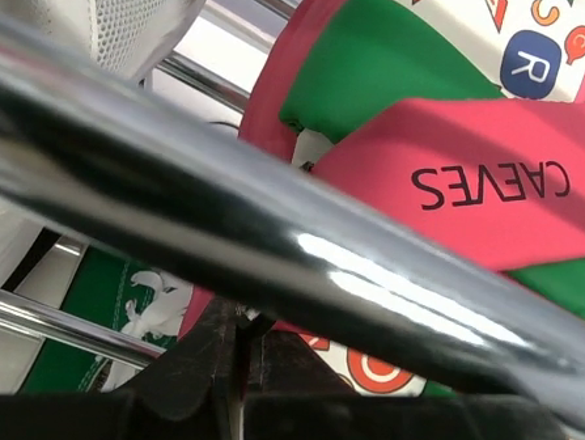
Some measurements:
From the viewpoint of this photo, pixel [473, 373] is 6.1 cm away.
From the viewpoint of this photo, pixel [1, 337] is 31.6 cm away.
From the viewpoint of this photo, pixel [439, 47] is 13.7 cm away.
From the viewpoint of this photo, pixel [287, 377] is 8.2 cm away.
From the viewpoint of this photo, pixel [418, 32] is 13.7 cm away.
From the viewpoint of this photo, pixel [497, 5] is 15.5 cm away.
